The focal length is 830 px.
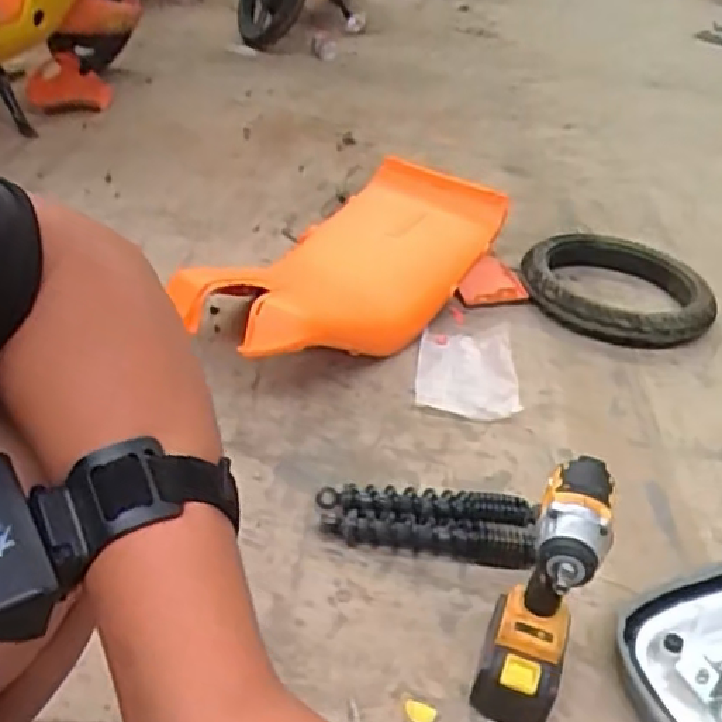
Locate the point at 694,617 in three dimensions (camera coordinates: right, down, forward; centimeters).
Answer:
(38.9, 29.9, 96.3)

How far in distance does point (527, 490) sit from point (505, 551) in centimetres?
16.4

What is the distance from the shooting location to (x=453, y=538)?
1.000m

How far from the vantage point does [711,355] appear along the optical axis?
59.59 inches

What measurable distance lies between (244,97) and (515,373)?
1.371 metres

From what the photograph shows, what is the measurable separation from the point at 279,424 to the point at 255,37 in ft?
5.485

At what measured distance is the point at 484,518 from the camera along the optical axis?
101.0 centimetres

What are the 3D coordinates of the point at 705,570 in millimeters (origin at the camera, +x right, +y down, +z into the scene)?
(416, 253, 998)

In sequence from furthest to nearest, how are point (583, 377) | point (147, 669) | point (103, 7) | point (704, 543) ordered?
point (103, 7) > point (583, 377) > point (704, 543) > point (147, 669)

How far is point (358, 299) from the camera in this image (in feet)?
4.646

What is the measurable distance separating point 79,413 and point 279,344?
785mm

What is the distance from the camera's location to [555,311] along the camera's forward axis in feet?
4.977

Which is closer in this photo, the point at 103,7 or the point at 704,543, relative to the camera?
the point at 704,543

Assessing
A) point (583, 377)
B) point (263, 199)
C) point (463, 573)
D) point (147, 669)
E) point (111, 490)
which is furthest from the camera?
point (263, 199)

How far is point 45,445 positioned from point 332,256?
1162 millimetres

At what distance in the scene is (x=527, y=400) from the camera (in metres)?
1.334

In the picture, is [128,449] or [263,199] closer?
[128,449]

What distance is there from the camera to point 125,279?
0.369 metres

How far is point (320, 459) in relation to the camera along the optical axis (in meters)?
1.128

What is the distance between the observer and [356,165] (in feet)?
6.505

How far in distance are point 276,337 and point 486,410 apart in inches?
13.59

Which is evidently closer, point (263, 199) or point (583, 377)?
point (583, 377)

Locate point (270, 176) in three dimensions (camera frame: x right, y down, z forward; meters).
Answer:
(-0.197, -0.403, 1.830)
